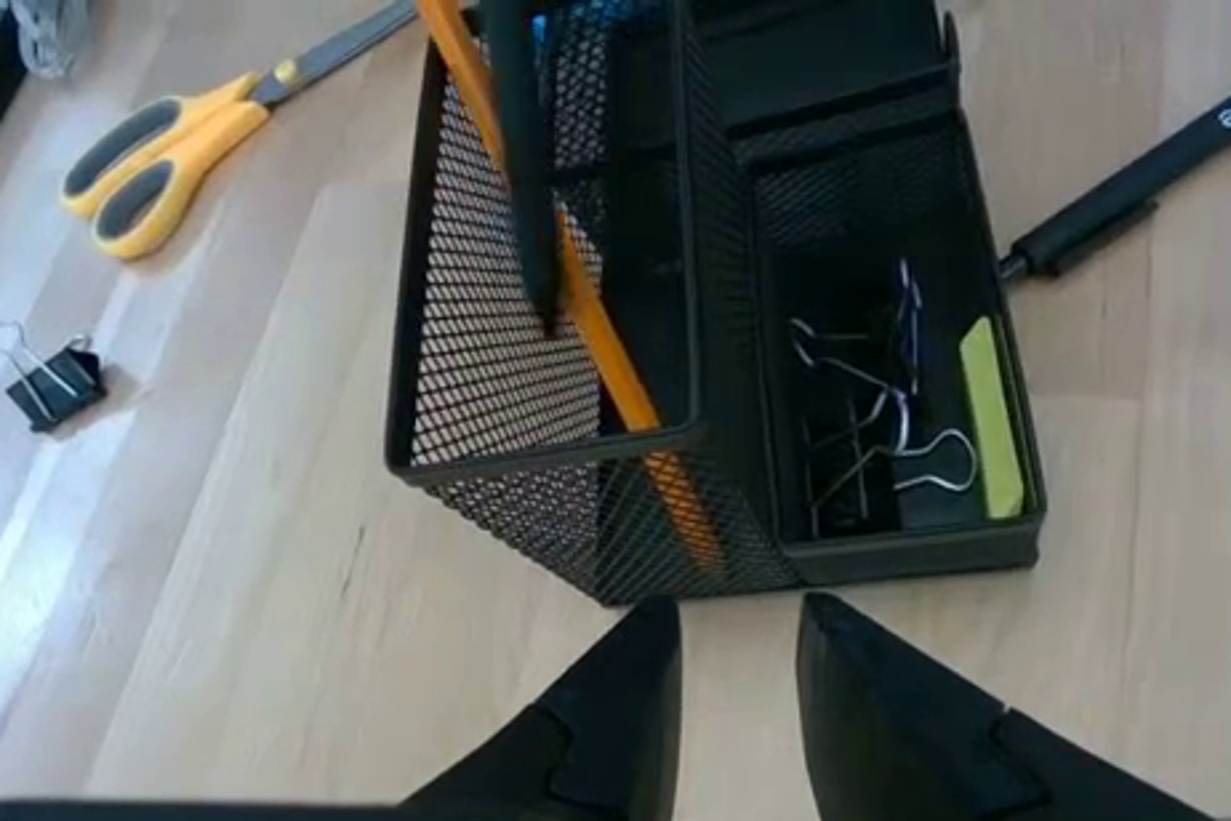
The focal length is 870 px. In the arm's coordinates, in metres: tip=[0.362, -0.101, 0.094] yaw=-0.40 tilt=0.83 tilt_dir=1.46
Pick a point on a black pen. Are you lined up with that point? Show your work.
Black pen: at (534, 187)
Spot straight below the gripper: (815, 752)
Error right in the picture ≈ -0.032 m
Error up in the picture ≈ 0.092 m
Picture right, in the arm's axes = (cos(yaw), sin(yaw)) = (cos(-0.40), sin(-0.40)) = (0.921, -0.389)
Picture up, in the arm's axes = (-sin(yaw), cos(yaw)) = (0.389, 0.921)
Move = error right * picture right + error up * picture up = -0.032 * (0.921, -0.389) + 0.092 * (0.389, 0.921) = (0.006, 0.097) m
Goal = tip + move = (0.362, -0.101) + (0.006, 0.097) = (0.368, -0.004) m
Distance to move = sqrt(0.006^2 + 0.097^2) = 0.097 m
Lined up (within 0.02 m)? 0.097 >= 0.02, so no
